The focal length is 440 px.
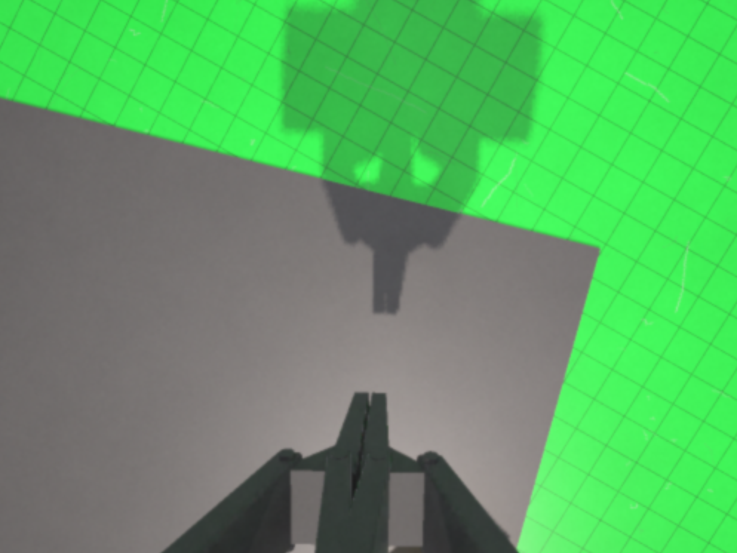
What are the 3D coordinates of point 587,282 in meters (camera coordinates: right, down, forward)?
(0.113, 0.003, 0.215)

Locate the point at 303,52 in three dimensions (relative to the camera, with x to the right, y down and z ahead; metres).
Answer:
(-0.033, -0.115, 0.221)

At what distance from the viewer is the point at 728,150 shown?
0.665 ft

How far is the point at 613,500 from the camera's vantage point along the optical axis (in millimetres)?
226

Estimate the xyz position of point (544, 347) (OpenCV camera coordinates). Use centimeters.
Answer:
(9.2, 3.6, 22.0)

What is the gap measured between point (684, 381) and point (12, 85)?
1.258 ft

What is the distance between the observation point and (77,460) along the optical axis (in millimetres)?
254

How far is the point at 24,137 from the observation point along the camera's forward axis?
0.240 metres

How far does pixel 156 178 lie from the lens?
0.234 m

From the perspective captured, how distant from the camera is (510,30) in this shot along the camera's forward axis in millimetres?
209

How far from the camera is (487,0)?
0.209m

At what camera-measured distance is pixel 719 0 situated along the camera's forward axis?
197 mm

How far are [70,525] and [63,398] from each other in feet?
0.234

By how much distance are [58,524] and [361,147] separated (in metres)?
0.264

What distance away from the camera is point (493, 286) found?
220mm
